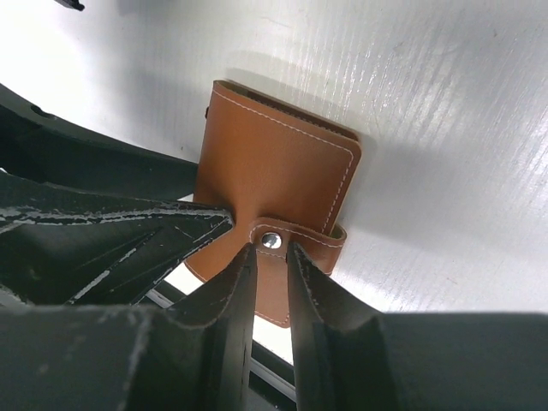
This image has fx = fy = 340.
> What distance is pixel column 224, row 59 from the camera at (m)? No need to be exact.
0.17 m
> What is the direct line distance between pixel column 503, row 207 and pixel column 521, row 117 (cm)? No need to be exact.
3 cm
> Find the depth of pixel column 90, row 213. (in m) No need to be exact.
0.12 m
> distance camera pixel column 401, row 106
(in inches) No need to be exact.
5 in
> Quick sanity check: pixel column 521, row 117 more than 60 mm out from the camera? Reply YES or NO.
YES
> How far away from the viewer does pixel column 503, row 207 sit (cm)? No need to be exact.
12 cm
